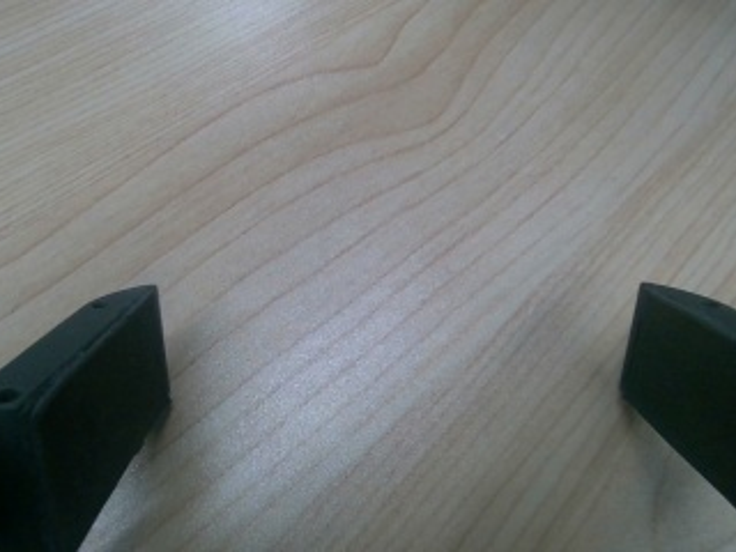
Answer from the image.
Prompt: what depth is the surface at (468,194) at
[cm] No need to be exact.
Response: 12cm.

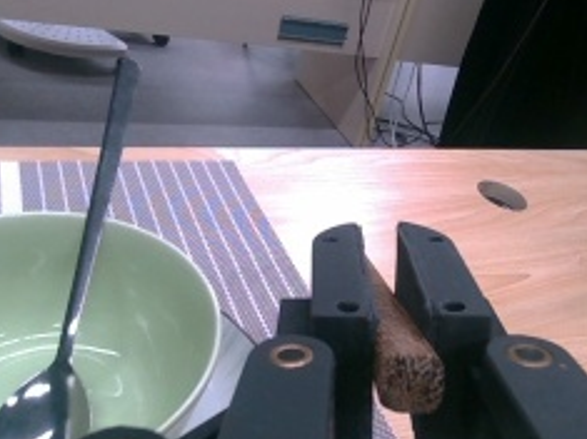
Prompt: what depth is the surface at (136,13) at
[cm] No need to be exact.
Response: 137cm.

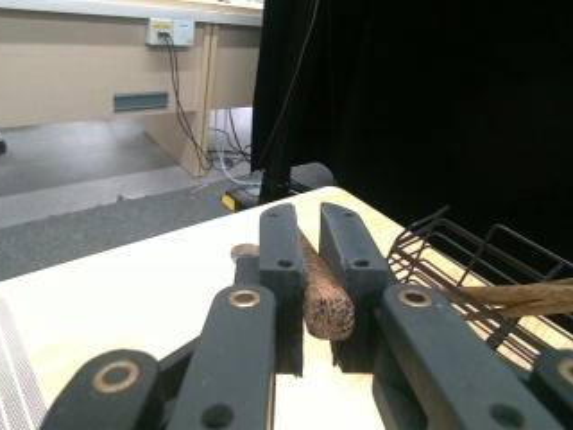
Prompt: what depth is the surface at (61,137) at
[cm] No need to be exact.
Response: 185cm.

